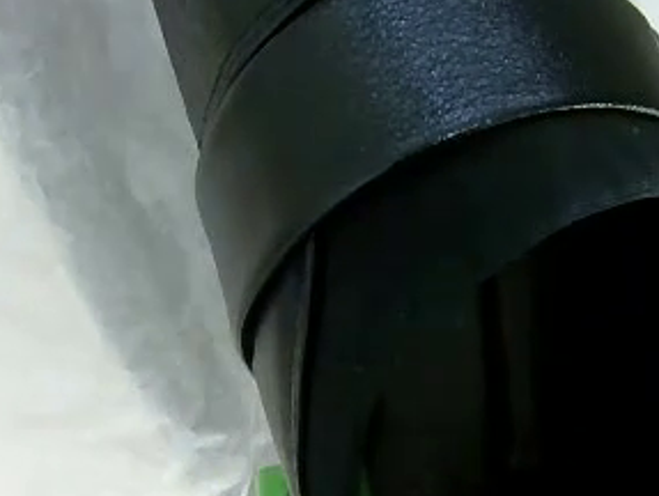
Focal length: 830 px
[request] Please compute the straight-line distance between pixel (x=120, y=322) and pixel (x=17, y=152).
A: 44 millimetres B: 85 millimetres C: 163 millimetres D: 23 millimetres
[reply] A: 44 millimetres
[request] Estimate the camera's range to pixel (x=17, y=152).
A: 84 millimetres B: 44 millimetres C: 160 millimetres D: 23 millimetres
[reply] C: 160 millimetres
[request] What depth does the camera see pixel (x=40, y=272) at?
A: 54 millimetres B: 96 millimetres C: 173 millimetres D: 311 millimetres
[reply] C: 173 millimetres
[request] I'm checking: pixel (x=451, y=86) further than 200 millimetres from the camera?
A: No B: Yes
[reply] A: No
[request] 400 millimetres: is pixel (x=99, y=246) farther than that from the camera?
A: Yes B: No
[reply] B: No
[request] Work out how far pixel (x=442, y=242) is from the camera's viewpoint.
A: 27 millimetres B: 85 millimetres C: 48 millimetres
[reply] B: 85 millimetres
[request] How far from pixel (x=171, y=207) is pixel (x=40, y=272)?
A: 15 millimetres B: 32 millimetres
[reply] B: 32 millimetres
